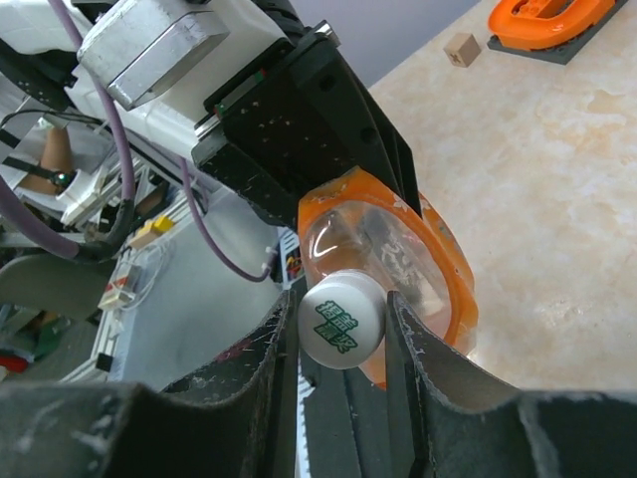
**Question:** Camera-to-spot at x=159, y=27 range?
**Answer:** 14.3 centimetres

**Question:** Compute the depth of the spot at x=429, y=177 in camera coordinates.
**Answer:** 49.7 centimetres

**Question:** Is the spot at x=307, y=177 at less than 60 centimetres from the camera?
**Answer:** yes

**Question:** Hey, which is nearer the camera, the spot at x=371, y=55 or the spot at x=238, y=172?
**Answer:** the spot at x=238, y=172

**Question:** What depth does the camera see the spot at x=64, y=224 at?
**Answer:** 139.4 centimetres

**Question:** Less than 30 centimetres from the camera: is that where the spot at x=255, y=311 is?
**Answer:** no

